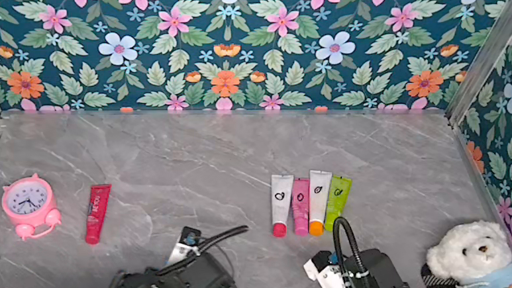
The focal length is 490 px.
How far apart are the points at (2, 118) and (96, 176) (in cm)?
33.7
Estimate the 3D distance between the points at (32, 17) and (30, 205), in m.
0.404
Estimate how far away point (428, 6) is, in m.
1.030
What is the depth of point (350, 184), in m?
1.082
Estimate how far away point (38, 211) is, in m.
1.011
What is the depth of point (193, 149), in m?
1.151
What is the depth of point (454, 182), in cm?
108.8
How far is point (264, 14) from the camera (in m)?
1.049
